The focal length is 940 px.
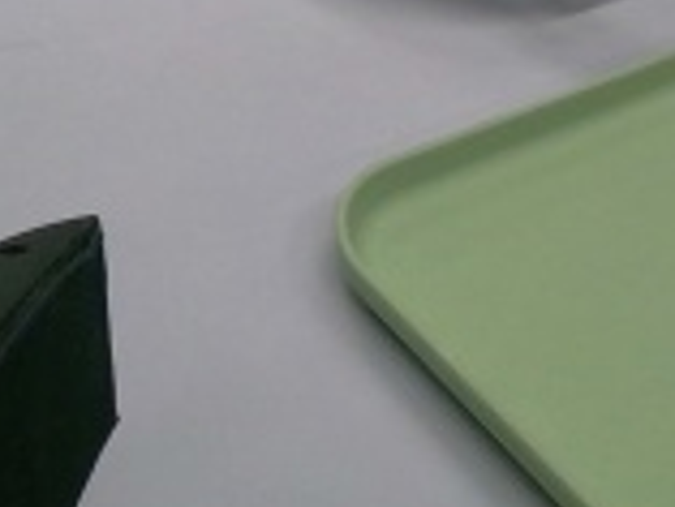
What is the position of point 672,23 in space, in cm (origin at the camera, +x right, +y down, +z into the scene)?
(13.3, -9.2, 36.9)

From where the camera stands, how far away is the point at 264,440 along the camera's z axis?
209 millimetres

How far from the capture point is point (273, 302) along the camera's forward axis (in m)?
0.240

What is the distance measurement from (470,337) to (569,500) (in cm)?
5.0

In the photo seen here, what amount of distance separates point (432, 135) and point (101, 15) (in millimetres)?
129

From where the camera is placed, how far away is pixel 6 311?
8.0cm

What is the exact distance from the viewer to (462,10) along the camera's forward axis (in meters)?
0.361

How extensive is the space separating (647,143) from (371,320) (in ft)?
0.395

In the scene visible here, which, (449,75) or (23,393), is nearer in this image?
(23,393)

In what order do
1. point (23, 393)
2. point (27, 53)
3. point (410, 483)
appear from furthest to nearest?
point (27, 53) > point (410, 483) > point (23, 393)

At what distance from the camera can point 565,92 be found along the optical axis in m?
0.299

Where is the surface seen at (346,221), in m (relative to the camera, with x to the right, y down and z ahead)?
(0.002, -0.008, 0.242)

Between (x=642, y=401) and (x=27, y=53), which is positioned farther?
(x=27, y=53)

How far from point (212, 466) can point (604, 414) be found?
9.1 centimetres

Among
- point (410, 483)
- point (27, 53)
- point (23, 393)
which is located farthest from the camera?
point (27, 53)

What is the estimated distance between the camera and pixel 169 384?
8.59 inches

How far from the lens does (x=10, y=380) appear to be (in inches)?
3.01

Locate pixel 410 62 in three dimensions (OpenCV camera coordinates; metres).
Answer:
(0.026, -0.068, 0.331)

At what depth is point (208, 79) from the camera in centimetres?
31.3

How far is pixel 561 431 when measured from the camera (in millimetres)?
212

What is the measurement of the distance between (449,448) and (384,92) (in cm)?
14.3

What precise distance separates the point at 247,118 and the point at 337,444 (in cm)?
12.7

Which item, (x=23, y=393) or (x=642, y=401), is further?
(x=642, y=401)
